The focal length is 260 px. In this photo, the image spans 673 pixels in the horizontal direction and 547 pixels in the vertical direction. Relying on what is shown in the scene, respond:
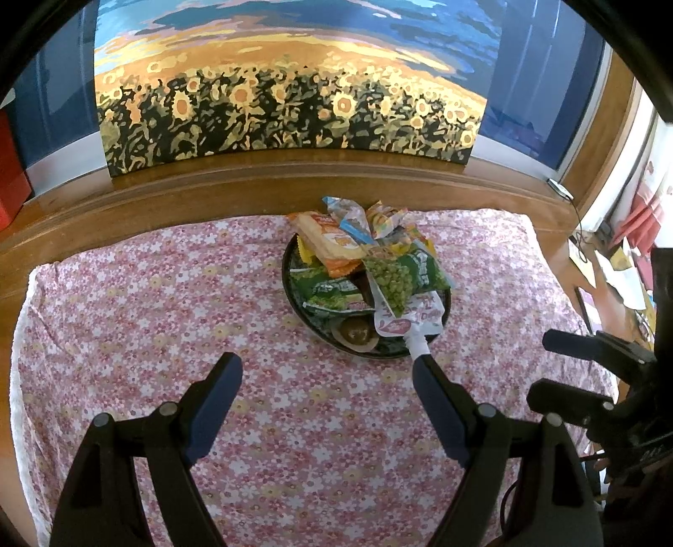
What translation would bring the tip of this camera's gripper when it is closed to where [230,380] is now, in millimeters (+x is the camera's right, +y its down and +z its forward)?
(-40, 4, -33)

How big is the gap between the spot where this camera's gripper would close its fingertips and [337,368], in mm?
80

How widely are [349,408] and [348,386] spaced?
0.02m

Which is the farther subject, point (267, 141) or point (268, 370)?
point (267, 141)

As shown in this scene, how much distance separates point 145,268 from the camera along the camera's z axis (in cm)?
21.9

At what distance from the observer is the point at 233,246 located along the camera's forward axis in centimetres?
25.0

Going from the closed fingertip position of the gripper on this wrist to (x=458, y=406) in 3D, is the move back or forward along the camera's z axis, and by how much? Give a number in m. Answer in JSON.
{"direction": "back", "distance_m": 0.058}

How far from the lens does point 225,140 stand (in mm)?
229

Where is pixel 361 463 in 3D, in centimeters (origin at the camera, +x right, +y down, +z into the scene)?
(2.7, 13.2, 15.8)

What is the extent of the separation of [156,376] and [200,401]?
0.460 feet

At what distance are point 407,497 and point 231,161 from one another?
348mm

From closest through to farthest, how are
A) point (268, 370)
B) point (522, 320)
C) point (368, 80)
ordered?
point (268, 370), point (368, 80), point (522, 320)

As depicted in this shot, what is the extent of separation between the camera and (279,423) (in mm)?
169

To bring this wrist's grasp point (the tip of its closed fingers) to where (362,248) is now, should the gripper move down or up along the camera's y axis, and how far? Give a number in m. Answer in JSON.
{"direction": "up", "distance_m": 0.070}

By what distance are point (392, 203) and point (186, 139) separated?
25.6 cm

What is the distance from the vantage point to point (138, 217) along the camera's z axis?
0.708 ft

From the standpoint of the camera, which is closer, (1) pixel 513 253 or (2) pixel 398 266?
(2) pixel 398 266

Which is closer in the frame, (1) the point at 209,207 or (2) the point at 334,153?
(1) the point at 209,207

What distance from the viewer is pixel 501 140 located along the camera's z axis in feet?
1.19

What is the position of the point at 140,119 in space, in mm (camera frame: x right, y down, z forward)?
(-192, -173, 172)

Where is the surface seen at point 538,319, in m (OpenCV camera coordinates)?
(0.296, 0.046, 0.265)

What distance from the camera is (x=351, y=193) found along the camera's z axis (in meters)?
0.28

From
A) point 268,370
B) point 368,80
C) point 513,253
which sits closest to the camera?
point 268,370

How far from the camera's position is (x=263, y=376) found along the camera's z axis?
189 millimetres

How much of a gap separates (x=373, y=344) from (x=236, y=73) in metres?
0.29

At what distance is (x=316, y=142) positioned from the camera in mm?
261

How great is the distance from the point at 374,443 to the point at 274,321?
5.21 inches
